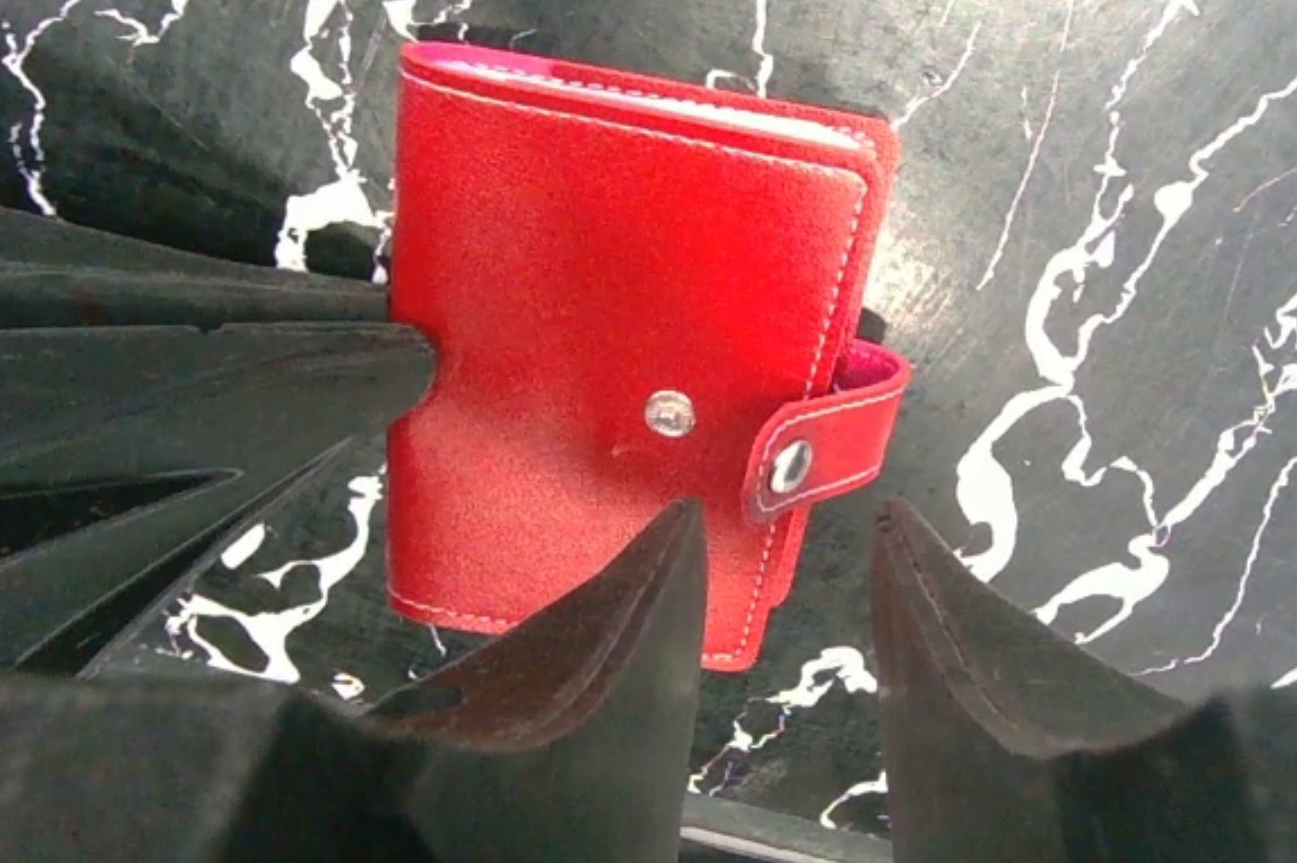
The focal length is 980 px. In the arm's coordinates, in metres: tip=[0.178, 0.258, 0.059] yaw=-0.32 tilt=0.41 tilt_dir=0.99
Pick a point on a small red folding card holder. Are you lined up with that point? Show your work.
Small red folding card holder: pixel (638, 218)
Going straight down, the gripper lands at: (774, 465)
Error right in the picture ~ -0.019 m
Error up in the picture ~ 0.039 m
Picture right, in the arm's axes = (cos(yaw), sin(yaw)) = (cos(-0.32), sin(-0.32)) = (0.949, -0.315)
Picture up, in the arm's axes = (-sin(yaw), cos(yaw)) = (0.315, 0.949)
Move = error right * picture right + error up * picture up = -0.019 * (0.949, -0.315) + 0.039 * (0.315, 0.949) = (-0.006, 0.043) m
Goal = tip + move = (0.178, 0.258) + (-0.006, 0.043) = (0.172, 0.301) m
Distance to move = sqrt((-0.006)**2 + 0.043**2) = 0.043 m
Lined up (within 0.02 m)? 0.043 >= 0.02, so no
